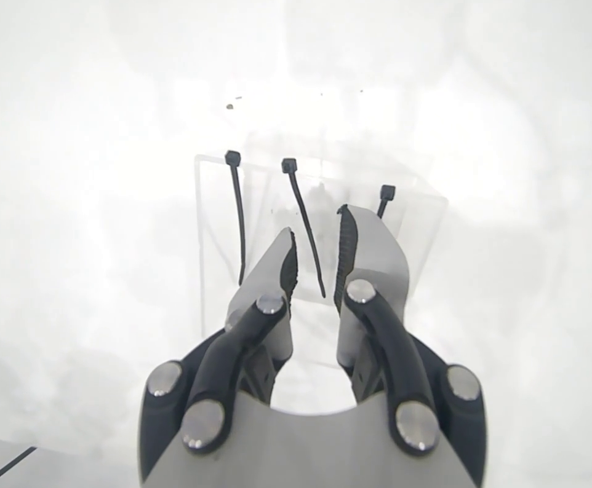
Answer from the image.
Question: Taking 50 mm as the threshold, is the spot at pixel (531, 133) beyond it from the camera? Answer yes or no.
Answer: yes

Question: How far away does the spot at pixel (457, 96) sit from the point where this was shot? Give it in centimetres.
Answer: 10.8 cm from the camera.

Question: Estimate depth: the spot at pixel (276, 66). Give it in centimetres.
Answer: Roughly 11.6 cm.

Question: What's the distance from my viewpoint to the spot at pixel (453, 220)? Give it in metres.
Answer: The camera is 0.134 m from the spot at pixel (453, 220).

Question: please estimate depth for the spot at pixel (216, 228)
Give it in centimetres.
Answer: Estimated at 16.3 cm.

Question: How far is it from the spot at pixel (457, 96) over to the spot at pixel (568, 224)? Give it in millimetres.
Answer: About 85 mm.

